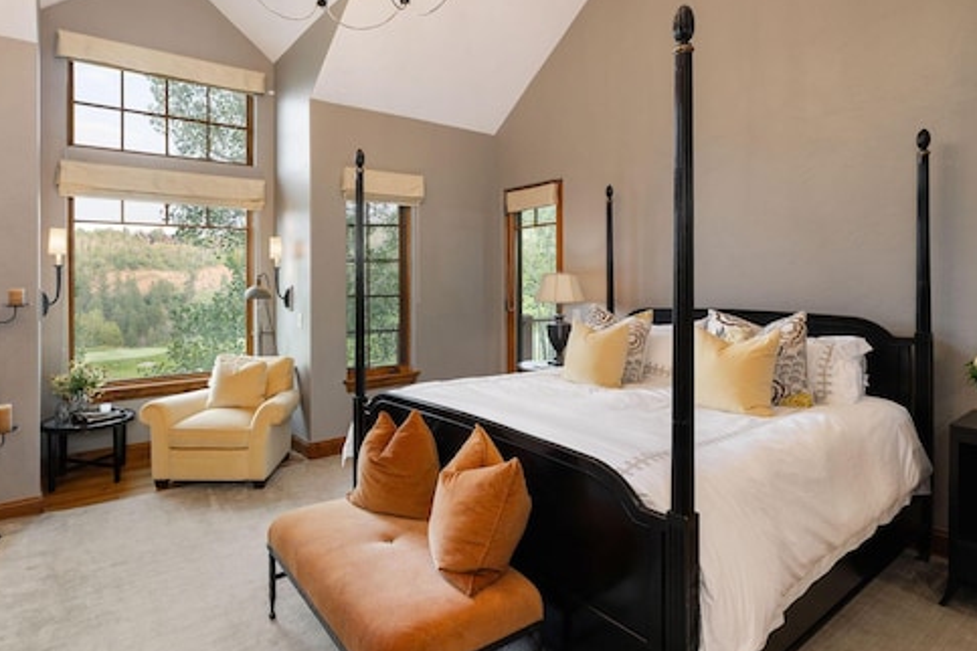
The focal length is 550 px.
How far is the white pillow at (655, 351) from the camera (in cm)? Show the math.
Edge pixels: (661, 324), (657, 386)
Actual size ~ 37.7 cm
Size in the image = sqrt((661 - 657)**2 + (386 - 324)**2) = 62 px
Distance = focal length * actual size / size in the image = 550 * 37.7 / 62 = 334.4 cm
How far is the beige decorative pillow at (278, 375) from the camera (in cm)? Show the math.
Edge pixels: (278, 356), (278, 394)
Actual size ~ 29.2 cm
Size in the image = 394 - 356 = 38 px
Distance = focal length * actual size / size in the image = 550 * 29.2 / 38 = 422.6 cm
